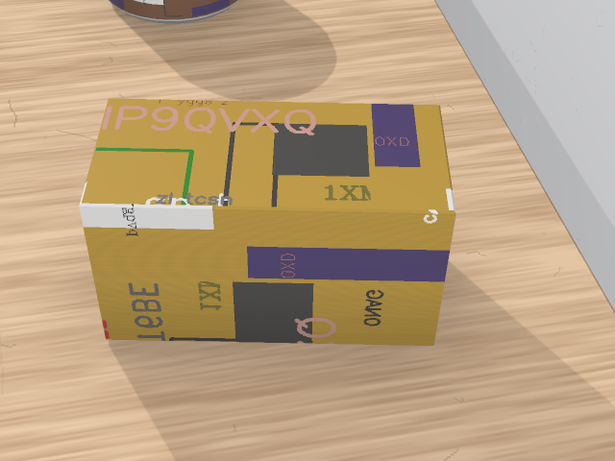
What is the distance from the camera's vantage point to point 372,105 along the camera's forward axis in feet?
1.20

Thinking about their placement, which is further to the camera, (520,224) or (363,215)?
(520,224)

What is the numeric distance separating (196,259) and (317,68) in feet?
0.65

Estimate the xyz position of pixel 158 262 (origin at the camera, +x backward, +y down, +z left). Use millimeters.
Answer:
(-342, 11, 53)

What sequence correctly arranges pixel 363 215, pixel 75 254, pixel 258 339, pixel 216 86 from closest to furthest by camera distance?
pixel 363 215
pixel 258 339
pixel 75 254
pixel 216 86

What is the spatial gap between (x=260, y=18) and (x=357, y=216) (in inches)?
9.86

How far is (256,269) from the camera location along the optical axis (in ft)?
1.13

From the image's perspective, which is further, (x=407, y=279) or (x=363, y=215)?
(x=407, y=279)

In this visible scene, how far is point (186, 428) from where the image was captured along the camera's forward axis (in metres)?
0.34

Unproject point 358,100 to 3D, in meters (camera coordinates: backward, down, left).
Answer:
(-0.489, -0.066, -0.026)

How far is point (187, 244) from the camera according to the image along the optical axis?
1.100 feet

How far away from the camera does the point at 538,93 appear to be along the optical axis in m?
0.55

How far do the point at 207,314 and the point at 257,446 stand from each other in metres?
0.05

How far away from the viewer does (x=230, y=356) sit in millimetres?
368

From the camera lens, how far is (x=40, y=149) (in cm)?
45.6

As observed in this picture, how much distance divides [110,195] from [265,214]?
2.09 inches

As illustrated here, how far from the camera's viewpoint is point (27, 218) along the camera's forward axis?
1.383 ft

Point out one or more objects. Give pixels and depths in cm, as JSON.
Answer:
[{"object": "box", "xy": [269, 221], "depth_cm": 32.7}]
